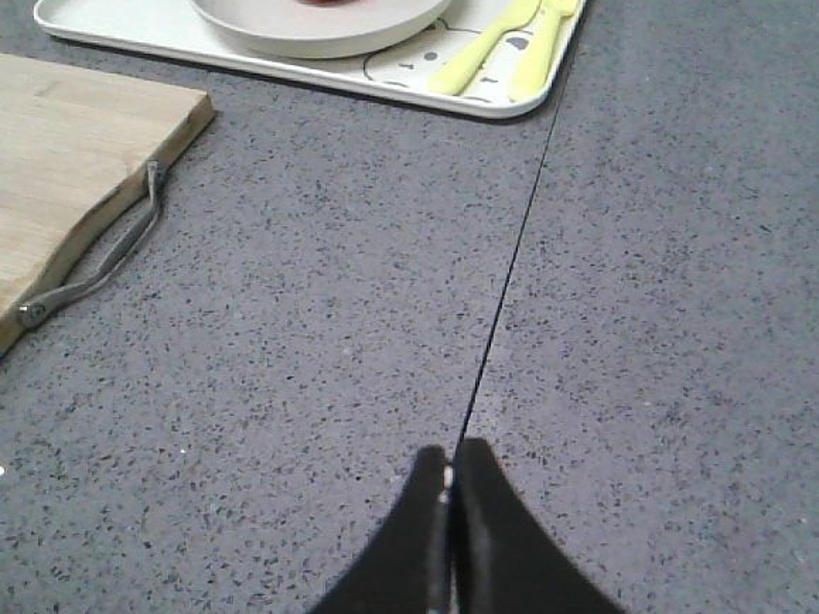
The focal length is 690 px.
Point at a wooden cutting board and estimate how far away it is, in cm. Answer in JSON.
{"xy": [82, 130], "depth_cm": 40.5}
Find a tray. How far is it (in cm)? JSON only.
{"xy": [133, 16], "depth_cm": 51.2}
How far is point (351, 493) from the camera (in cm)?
27.8
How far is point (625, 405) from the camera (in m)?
0.30
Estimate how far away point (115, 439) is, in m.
0.29
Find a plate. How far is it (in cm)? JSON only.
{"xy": [259, 16], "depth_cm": 51.2}
